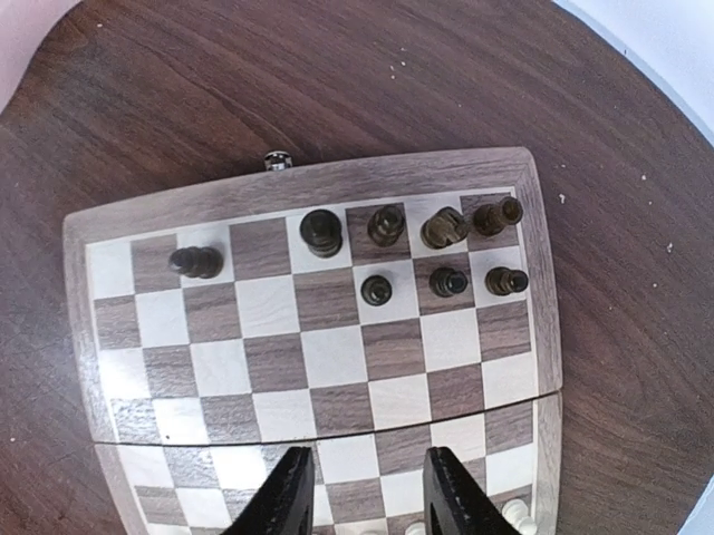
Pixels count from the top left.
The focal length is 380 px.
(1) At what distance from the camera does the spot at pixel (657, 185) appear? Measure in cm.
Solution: about 23 cm
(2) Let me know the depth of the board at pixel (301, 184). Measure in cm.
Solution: about 19 cm
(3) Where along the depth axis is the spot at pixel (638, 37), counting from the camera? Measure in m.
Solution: about 0.23 m
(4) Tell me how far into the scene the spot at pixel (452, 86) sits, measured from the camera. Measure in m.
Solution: about 0.22 m
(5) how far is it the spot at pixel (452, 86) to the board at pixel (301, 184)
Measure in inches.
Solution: about 5 in
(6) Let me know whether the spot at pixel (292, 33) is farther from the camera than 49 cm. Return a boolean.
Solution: false
